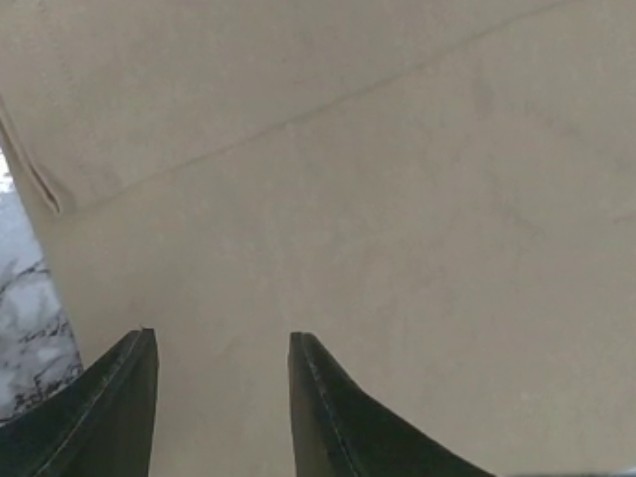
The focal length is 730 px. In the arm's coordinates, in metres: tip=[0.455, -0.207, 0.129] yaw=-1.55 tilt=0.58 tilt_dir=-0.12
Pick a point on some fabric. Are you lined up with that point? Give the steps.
Fabric: at (447, 88)
Going straight down, the gripper lands at: (203, 220)
Offset right in the picture ≈ 0.082 m
Offset up in the picture ≈ 0.043 m
Picture right, in the arm's axes = (cos(yaw), sin(yaw)) = (cos(-1.55), sin(-1.55)) = (0.021, -1.000)
Picture up, in the arm's axes = (-sin(yaw), cos(yaw)) = (1.000, 0.021)
Move = offset right × picture right + offset up × picture up = 0.082 × (0.021, -1.000) + 0.043 × (1.000, 0.021) = (0.045, -0.081) m
Target = tip + move = (0.455, -0.207) + (0.045, -0.081) = (0.500, -0.288) m
Length of the move = √(0.045² + (-0.081)²) = 0.093 m
Lined up (within 0.02 m)? 0.093 ≥ 0.02, so no
